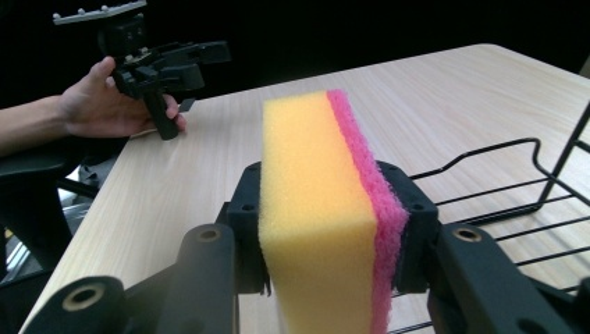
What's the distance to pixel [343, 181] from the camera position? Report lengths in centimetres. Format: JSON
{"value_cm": 6.3}
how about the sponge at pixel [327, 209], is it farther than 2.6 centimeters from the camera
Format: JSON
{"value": true}
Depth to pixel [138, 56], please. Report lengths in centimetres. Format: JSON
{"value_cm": 34.5}
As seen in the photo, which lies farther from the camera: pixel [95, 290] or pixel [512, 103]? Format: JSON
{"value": "pixel [512, 103]"}
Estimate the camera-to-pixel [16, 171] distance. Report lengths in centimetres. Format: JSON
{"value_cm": 37.1}
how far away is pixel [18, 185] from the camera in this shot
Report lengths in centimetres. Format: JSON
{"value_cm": 38.1}
